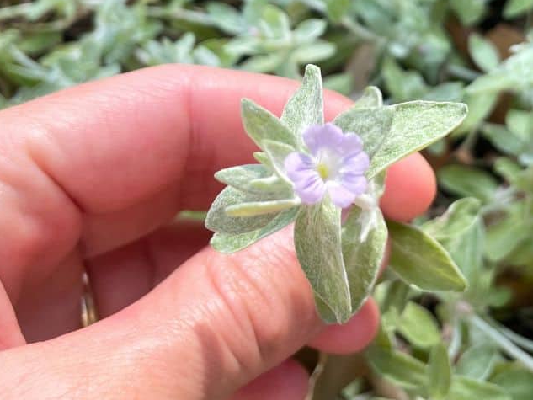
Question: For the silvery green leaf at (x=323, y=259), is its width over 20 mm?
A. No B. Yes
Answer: A

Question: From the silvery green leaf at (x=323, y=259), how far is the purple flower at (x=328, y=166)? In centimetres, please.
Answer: 1.7 cm

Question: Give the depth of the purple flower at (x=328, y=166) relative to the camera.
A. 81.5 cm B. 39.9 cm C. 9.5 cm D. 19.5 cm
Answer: D

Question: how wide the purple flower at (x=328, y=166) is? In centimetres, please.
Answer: 1.4 cm

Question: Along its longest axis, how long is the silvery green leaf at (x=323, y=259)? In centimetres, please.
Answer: 2.1 cm

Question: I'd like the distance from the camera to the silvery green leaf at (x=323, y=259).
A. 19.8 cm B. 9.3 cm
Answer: A

